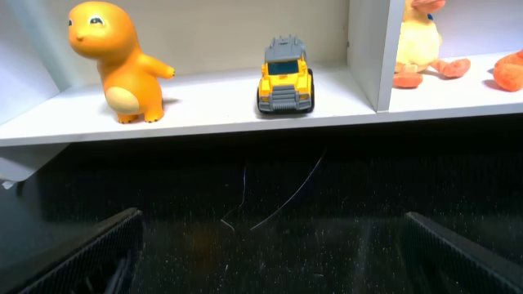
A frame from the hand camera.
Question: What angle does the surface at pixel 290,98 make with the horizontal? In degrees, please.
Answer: 65

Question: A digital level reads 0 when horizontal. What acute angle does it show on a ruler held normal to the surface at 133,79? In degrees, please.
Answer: 12

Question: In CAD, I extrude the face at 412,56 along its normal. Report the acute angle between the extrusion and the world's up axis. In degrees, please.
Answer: 80

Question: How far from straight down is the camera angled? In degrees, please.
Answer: 55

